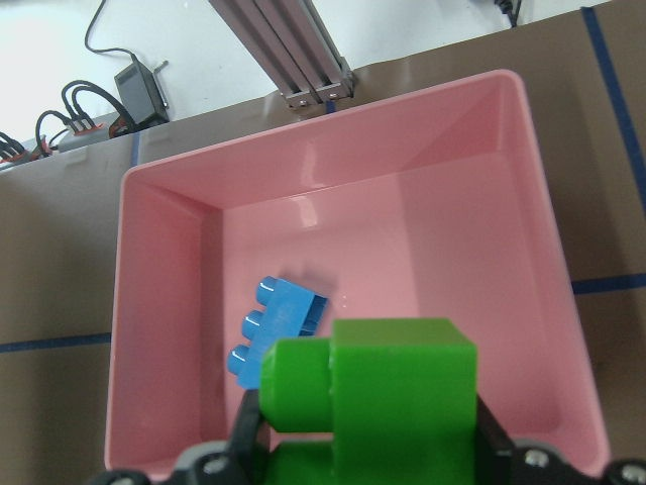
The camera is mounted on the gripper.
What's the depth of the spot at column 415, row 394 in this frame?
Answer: 12.3 centimetres
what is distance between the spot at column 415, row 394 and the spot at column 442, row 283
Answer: 27.1 centimetres
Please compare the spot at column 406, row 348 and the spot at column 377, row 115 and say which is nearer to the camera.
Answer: the spot at column 406, row 348
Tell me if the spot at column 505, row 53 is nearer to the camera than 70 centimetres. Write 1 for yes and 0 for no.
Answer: 1
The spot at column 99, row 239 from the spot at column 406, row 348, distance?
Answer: 50.1 centimetres
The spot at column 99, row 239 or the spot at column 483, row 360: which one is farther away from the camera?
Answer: the spot at column 99, row 239
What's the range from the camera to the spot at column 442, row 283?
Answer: 38.3 centimetres
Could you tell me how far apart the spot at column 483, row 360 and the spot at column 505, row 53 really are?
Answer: 27.0 centimetres
